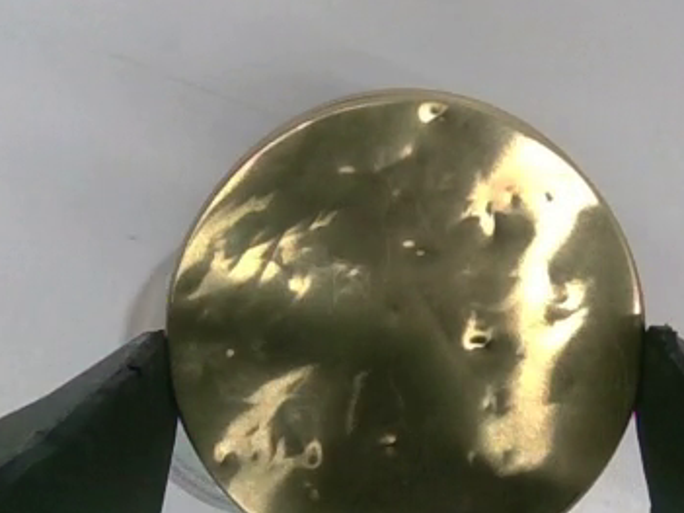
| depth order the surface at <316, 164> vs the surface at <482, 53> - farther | the surface at <482, 53> |
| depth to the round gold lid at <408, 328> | 13.8 cm |
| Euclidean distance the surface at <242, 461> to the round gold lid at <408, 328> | 3.5 cm |
